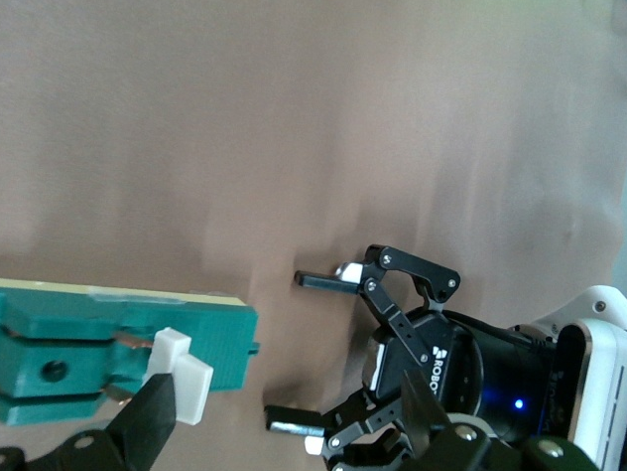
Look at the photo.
Is it more than 0.2 m from the camera to the white lever at (182, 375)? -> no
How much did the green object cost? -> The photo can't tell that.
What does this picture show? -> A black robotic gripper and a green object with a white piece on it sit against a plain brownish surface.
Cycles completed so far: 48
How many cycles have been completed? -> 48 cycles
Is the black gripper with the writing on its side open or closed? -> It is open.
What's the range from the camera to the spot at (12, 78)? Answer in m. -> Around 0.159 m.
